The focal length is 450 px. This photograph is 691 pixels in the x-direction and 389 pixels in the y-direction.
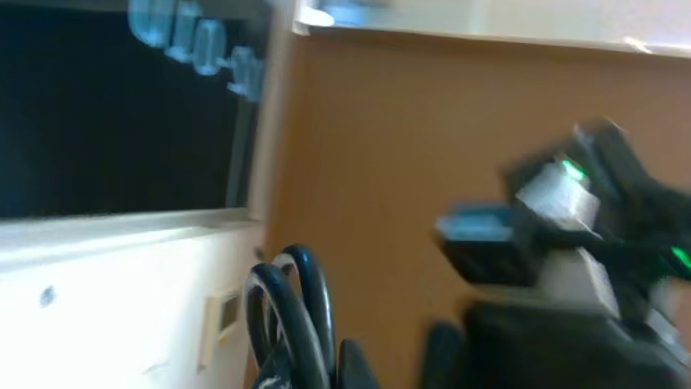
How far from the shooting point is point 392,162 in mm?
926

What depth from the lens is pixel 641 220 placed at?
0.893 feet

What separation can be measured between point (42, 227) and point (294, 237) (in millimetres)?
577

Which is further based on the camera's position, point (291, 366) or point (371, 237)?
point (371, 237)

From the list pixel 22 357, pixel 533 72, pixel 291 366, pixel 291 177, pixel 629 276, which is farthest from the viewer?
pixel 291 177

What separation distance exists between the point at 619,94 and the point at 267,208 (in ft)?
2.341

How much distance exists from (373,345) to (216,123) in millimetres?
544

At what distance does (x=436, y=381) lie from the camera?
23.2cm

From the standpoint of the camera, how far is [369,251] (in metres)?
0.937

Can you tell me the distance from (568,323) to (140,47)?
547 mm

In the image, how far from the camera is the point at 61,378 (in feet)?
1.426

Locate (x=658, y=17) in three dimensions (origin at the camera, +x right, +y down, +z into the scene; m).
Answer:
(1.310, -0.742, 1.942)

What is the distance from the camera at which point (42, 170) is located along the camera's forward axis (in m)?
0.431

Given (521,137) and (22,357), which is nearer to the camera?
(22,357)

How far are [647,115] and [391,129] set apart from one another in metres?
0.456

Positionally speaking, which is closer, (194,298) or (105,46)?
(105,46)

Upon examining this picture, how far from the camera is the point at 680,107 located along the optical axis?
805 millimetres

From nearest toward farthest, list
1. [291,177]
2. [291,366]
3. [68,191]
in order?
[291,366] → [68,191] → [291,177]

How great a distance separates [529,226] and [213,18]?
0.653 m

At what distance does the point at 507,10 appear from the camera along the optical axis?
6.527 feet

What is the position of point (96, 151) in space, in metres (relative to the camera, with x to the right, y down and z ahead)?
(-0.285, -0.049, 0.501)

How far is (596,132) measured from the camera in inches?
11.02

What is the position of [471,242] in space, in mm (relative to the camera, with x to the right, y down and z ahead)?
(60, 23, 217)
